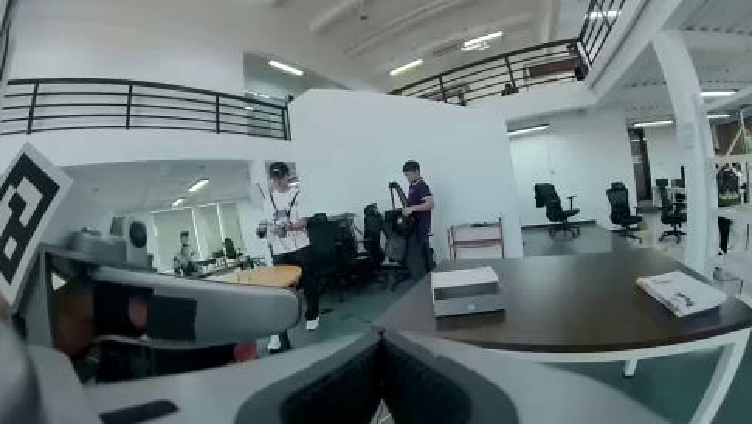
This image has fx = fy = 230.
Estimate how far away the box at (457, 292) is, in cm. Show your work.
Real span ≈ 26.2 cm
Opposite edges: (433, 295), (501, 287)
Span in the image = sqrt((501 - 433)^2 + (295 - 287)^2) = 68 px
Depth = focal length * real span / span in the image = 230 * 26.2 / 68 = 88.6 cm
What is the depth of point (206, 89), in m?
3.313
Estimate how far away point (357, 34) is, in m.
5.446
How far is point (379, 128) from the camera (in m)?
3.616
